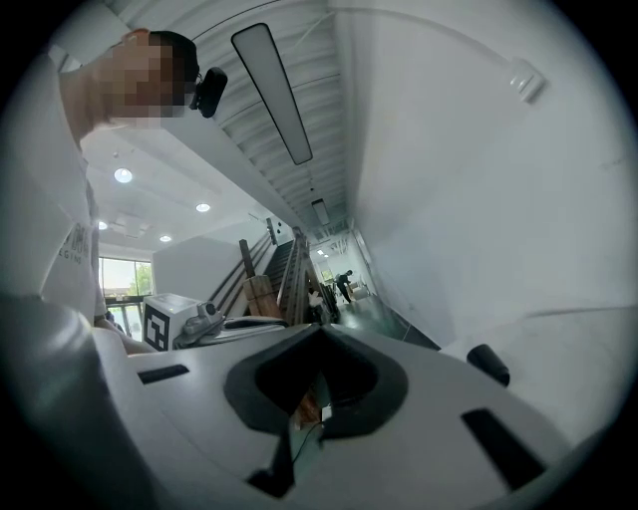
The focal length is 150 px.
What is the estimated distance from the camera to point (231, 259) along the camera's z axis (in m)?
2.978

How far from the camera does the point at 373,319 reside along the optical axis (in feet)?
9.021

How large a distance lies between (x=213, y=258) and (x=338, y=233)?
12.446 ft

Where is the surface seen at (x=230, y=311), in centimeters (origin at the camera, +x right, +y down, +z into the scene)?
(-157.6, 104.3, 228.8)

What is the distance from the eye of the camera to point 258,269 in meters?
3.738

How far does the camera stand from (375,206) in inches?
65.87

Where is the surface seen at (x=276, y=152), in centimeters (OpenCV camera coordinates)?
(-51.3, -113.1, 150.8)

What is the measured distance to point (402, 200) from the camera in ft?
3.393

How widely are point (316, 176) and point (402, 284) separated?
197.3 centimetres

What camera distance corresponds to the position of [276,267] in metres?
3.974

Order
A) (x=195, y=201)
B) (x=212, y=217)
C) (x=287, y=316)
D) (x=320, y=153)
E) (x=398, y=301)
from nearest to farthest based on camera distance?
(x=287, y=316) → (x=320, y=153) → (x=398, y=301) → (x=195, y=201) → (x=212, y=217)

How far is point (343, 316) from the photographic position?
3640mm

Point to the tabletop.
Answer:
[558,349]

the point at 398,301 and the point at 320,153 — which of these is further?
the point at 398,301

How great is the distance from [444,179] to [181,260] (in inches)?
116.01

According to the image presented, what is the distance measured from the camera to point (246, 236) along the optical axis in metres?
4.027

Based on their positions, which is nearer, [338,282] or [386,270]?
[386,270]

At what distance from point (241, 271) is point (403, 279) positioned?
3101mm
